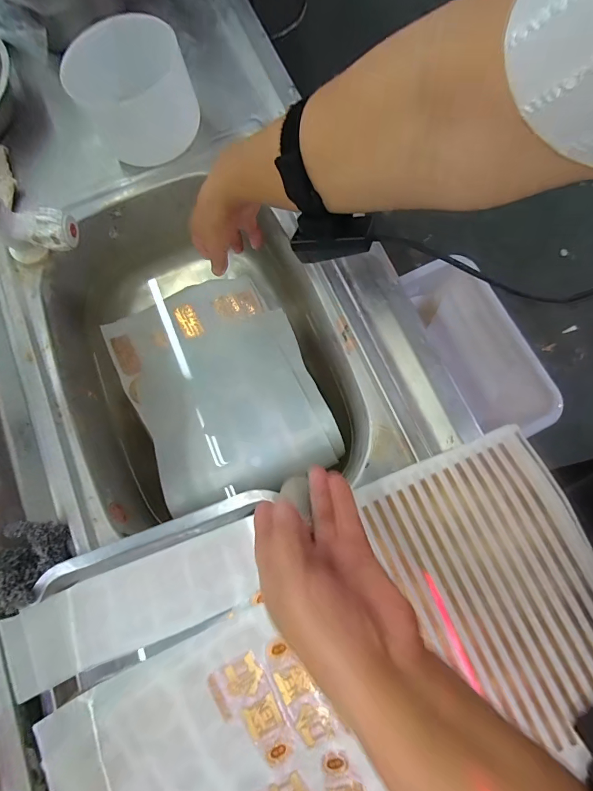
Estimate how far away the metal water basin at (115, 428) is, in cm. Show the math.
Opposite edges: (85, 218), (168, 519)
Physical size ≈ 39.0 cm
Size in the image = √((168 − 85)² + (519 − 218)²) = 312 px
Focal length ≈ 380 px
Depth = focal length × physical size / size in the image = 380 × 39.0 / 312 = 47.5 cm
